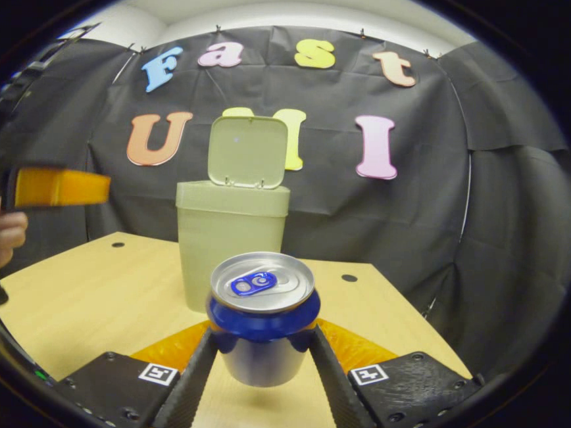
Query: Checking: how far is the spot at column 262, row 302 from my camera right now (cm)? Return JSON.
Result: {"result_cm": 8.5}
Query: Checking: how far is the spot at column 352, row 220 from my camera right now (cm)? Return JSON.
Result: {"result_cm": 78.9}
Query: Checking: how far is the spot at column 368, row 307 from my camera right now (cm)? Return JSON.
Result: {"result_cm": 45.6}
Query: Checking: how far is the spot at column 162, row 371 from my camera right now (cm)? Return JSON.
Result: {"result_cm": 5.0}
